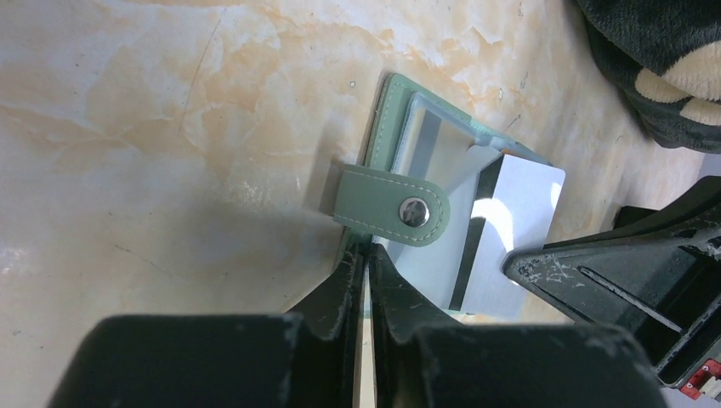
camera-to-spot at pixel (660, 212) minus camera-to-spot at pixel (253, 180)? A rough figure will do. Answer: 3in.
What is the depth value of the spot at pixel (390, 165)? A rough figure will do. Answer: 6in.
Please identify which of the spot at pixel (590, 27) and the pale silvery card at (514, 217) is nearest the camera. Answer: The pale silvery card at (514, 217).
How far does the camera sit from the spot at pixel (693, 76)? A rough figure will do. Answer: 9in.
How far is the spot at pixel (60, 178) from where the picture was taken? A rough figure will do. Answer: 4in.
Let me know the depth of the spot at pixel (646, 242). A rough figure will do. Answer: 7in.
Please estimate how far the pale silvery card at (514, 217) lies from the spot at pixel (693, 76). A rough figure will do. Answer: 6in.
